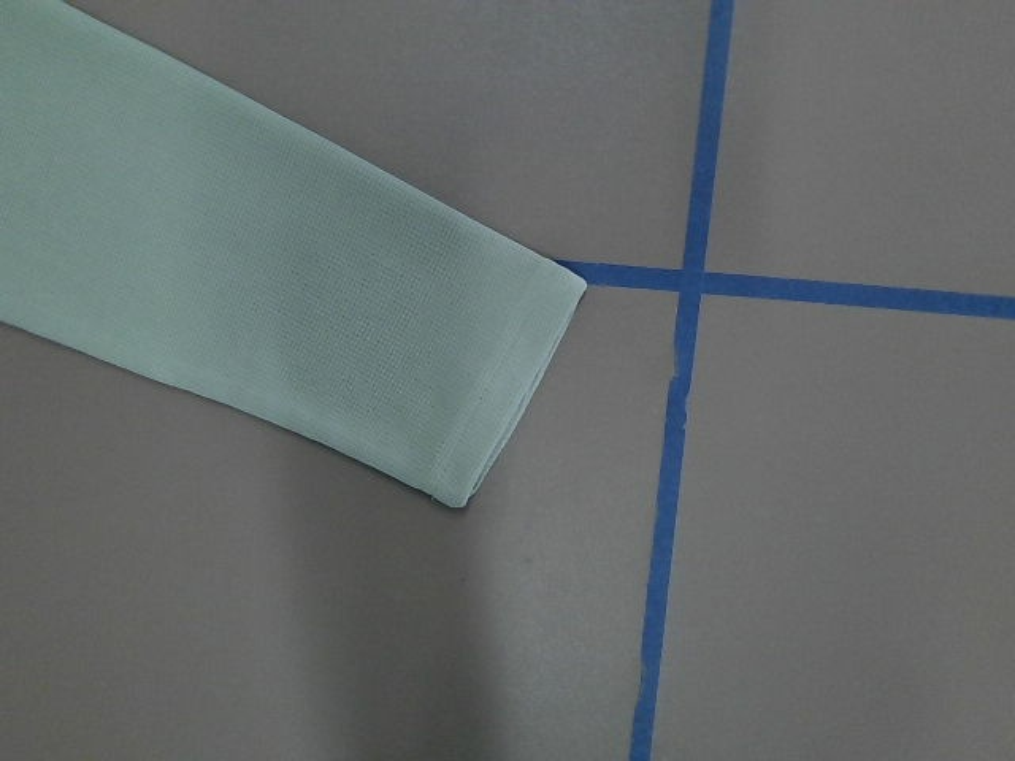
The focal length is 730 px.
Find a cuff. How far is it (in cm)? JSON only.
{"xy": [508, 382], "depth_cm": 34.4}
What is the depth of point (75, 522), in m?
0.362
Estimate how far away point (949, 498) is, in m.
0.341
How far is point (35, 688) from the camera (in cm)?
37.0
